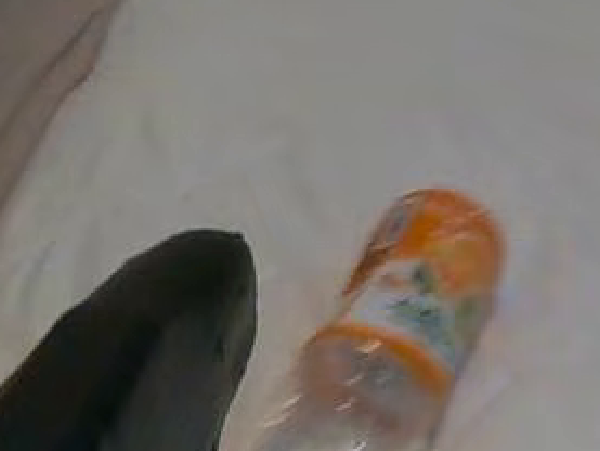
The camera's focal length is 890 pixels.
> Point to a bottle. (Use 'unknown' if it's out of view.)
<373, 404>
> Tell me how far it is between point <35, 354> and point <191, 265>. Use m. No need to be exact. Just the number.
0.02
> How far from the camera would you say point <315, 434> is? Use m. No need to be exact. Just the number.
0.31
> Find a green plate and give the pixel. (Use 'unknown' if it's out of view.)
unknown
